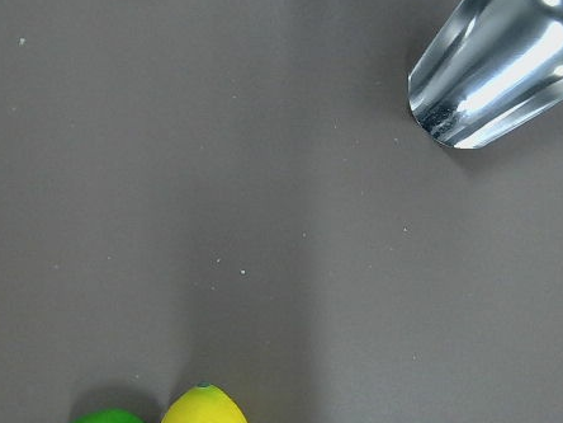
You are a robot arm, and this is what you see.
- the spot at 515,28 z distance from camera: 37.6 cm
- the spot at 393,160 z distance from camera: 41.3 cm
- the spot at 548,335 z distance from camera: 39.6 cm
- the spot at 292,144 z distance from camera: 42.3 cm
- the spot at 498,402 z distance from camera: 39.9 cm
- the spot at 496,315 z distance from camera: 40.0 cm
